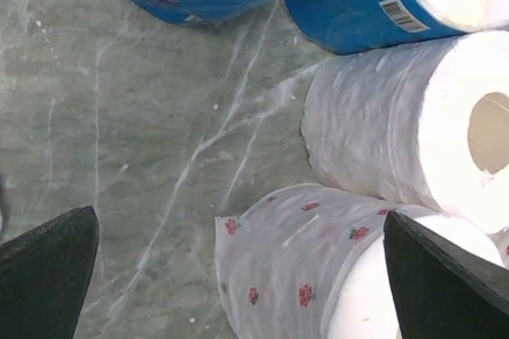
To withdraw sideways from the flowered rolls at (292, 286), should the gripper move to the left or to the right?
=> left
Does a 0.8 centimetres forward stroke of the gripper carry the fingertips past the flowered rolls at (292, 286)? Yes or no?
=> no
